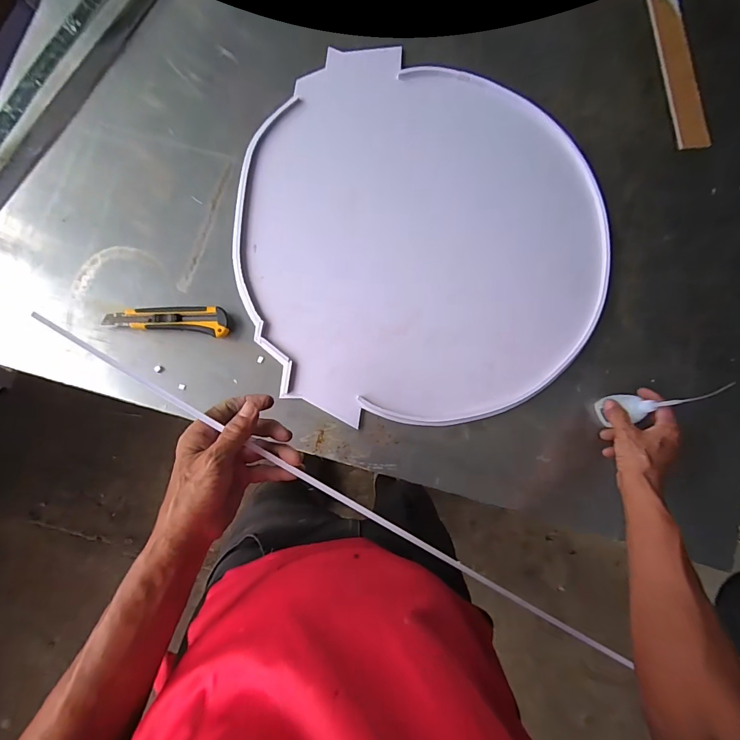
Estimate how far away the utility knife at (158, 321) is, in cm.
54.5
